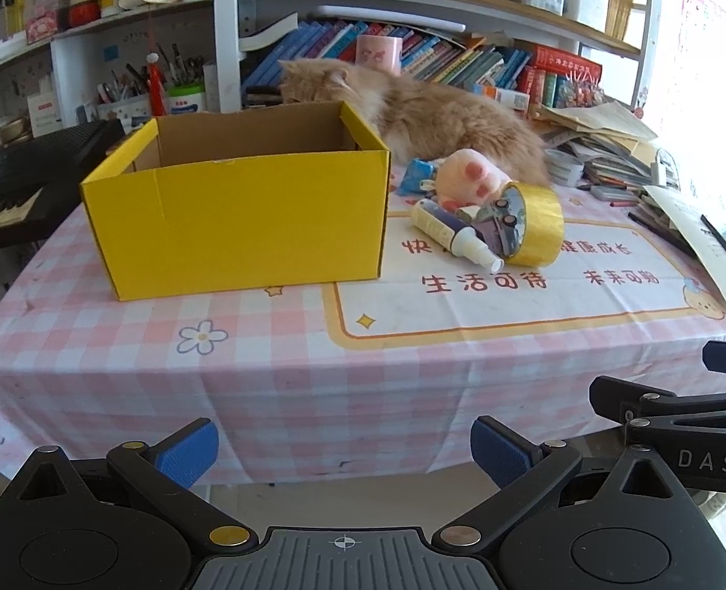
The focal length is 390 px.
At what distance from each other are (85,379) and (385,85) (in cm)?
61.0

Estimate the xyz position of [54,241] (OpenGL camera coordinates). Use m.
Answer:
(-0.390, 0.076, -0.385)

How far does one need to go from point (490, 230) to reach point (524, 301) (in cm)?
7.8

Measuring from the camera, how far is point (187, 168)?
0.251 m

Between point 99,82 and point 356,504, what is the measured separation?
4.161ft

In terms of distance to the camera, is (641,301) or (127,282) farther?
(641,301)

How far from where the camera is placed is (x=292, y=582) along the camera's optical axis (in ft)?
0.151

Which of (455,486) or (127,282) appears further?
(455,486)

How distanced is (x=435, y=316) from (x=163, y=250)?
0.226m

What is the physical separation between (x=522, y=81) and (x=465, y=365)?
0.800 meters

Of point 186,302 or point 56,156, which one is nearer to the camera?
point 186,302

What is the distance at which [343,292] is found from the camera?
1.093ft

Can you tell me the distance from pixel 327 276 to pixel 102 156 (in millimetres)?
575

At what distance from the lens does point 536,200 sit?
34.2cm

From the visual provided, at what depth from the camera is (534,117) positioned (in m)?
0.776

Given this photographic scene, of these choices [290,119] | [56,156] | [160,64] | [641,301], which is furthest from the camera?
[160,64]

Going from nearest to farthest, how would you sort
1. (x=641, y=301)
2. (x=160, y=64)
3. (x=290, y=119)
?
(x=641, y=301) → (x=290, y=119) → (x=160, y=64)

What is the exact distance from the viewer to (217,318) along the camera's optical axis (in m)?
0.297

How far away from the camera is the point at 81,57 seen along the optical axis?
64.1cm

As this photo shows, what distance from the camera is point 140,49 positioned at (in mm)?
758

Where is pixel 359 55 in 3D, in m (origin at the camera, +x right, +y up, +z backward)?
(-0.002, 0.470, -0.667)

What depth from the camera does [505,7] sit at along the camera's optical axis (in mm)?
611

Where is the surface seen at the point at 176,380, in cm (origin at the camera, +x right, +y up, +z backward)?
(-13.5, -6.1, -25.8)
